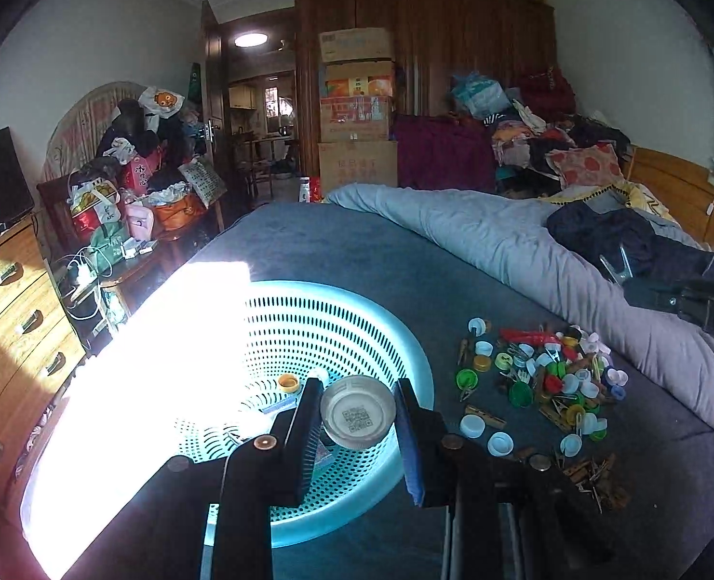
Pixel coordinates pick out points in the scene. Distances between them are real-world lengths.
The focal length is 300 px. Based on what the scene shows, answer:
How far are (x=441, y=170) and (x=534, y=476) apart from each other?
64.73 inches

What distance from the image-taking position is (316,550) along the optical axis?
19.1 cm

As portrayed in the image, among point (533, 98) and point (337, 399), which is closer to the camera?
point (337, 399)

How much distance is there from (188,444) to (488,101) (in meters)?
1.981

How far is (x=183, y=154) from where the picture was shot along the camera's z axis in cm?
154.9

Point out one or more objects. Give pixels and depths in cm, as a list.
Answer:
- white bottle cap (358, 419): 10.5 cm
- teal perforated basket (380, 340): 34.8 cm
- orange cap (289, 382): 38.5 cm
- rolled light-blue duvet (525, 248): 60.9 cm

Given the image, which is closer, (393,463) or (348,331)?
(393,463)

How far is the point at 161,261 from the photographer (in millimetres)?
1238

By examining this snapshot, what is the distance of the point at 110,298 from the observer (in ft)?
3.088

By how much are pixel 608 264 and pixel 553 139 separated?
4.022 feet

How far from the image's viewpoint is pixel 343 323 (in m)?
0.393

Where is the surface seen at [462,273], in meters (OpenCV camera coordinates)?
(0.259, -0.044, 0.694)

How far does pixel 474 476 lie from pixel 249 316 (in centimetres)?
39.8

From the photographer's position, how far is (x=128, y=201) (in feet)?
3.745

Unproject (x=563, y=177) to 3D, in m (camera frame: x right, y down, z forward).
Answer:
(1.017, -0.575, 1.125)

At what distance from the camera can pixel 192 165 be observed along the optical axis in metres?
1.573

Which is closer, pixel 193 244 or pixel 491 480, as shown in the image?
pixel 491 480

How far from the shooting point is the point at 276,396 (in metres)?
0.365
